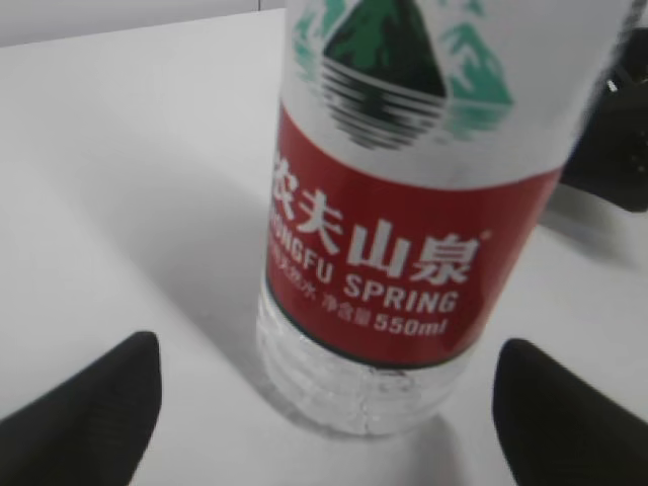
depth of the bottle label at (406, 254)
A rough figure will do. Answer in a sentence.

Relative to the camera, the bottle label at (406, 254) sits at a depth of 4 inches.

Is the point at (353, 393) nearer to the point the photo was taken from than the point at (246, 180)? Yes or no?

Yes.

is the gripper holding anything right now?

no, nothing is gripped yet

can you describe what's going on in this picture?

a clear plastic bottle with a red and white label stands on a plain white surface, with its top cut off by the frame. two blurry dark gripper tips show at the bottom corners, one on each side. there's also a dark object partly visible behind the bottle on the right.

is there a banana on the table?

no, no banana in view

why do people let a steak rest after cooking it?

resting helps the meat hold onto its juices when you cut it.

